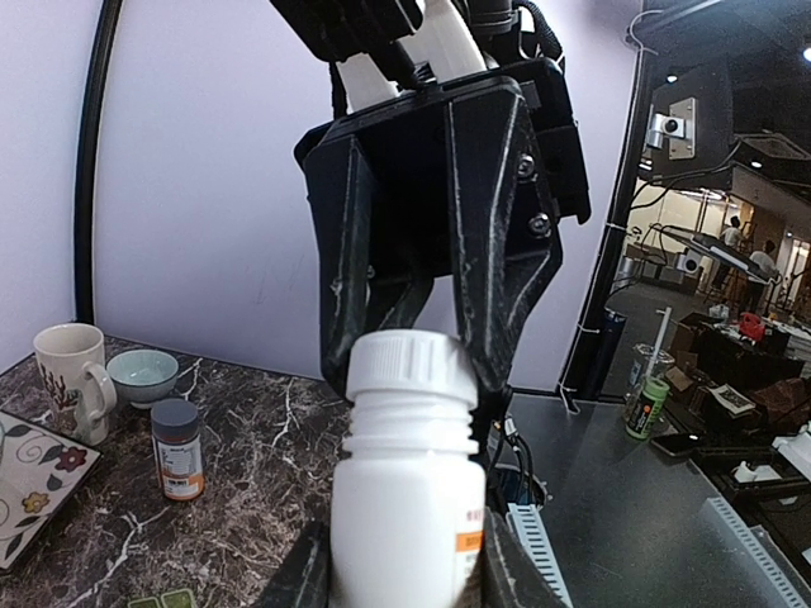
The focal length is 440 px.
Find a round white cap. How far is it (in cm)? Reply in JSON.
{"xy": [395, 360], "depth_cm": 8.6}
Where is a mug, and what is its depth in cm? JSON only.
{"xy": [74, 395], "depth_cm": 40.3}
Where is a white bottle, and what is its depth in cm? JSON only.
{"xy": [407, 538], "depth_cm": 7.2}
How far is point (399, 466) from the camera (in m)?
0.08
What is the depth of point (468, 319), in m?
0.09
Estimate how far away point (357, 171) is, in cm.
12.5
